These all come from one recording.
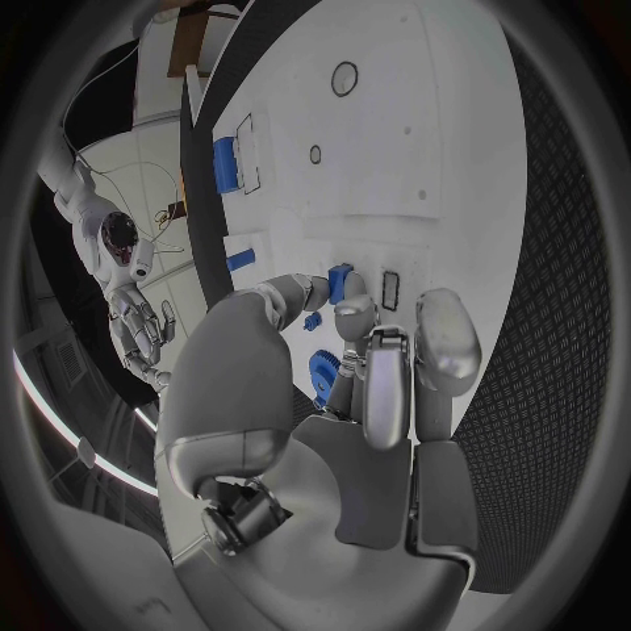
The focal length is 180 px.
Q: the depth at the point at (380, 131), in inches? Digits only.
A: 3.2
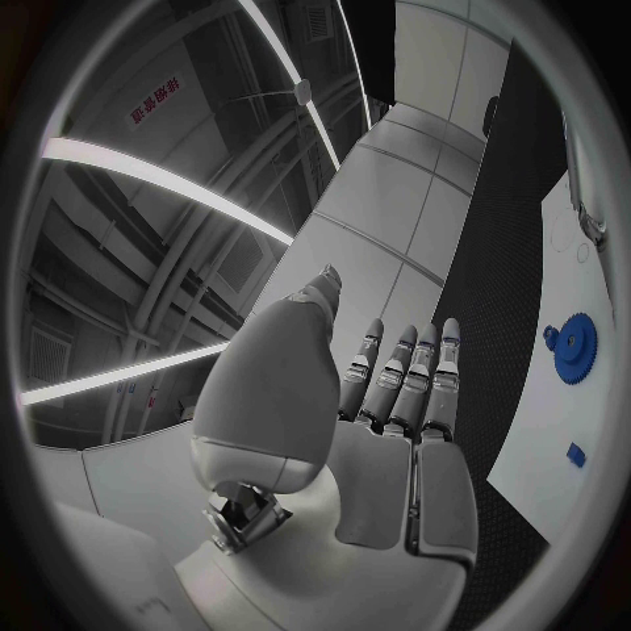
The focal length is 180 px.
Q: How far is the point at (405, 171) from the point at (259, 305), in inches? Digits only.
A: 63.7
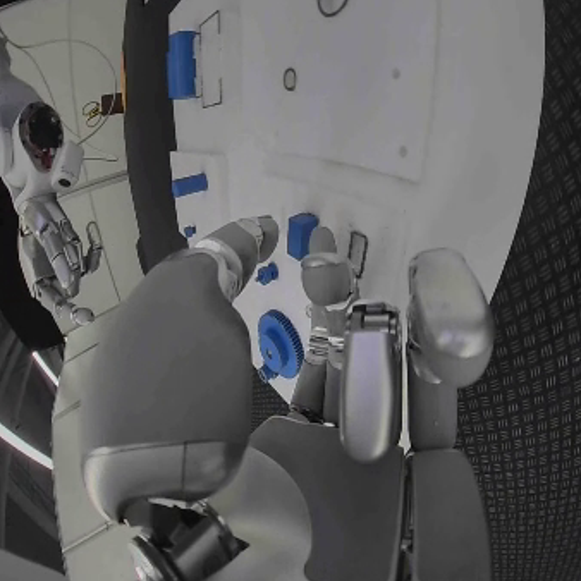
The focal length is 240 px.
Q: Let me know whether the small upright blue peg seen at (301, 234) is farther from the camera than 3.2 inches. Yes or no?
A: yes
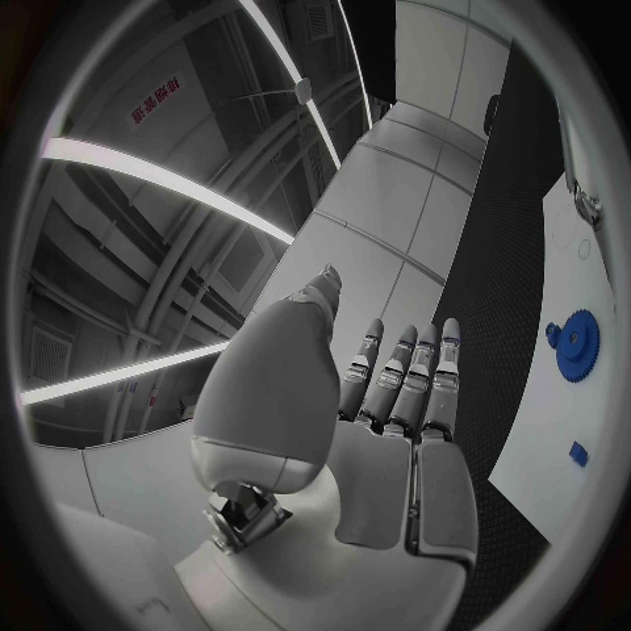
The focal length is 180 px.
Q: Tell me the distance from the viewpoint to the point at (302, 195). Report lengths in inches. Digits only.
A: 113.4
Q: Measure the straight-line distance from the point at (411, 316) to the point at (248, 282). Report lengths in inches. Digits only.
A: 113.8
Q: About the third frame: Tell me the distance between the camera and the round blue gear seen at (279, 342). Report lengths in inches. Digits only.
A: 8.6
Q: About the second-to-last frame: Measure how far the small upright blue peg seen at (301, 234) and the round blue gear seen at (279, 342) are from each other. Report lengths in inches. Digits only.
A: 4.1
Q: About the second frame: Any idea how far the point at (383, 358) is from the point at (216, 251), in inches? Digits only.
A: 98.6
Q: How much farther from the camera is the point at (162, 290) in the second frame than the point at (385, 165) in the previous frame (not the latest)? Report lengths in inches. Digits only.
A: 58.4
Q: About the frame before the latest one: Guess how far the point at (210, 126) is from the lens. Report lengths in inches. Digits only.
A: 8.6
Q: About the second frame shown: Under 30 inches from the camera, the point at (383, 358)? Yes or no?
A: no
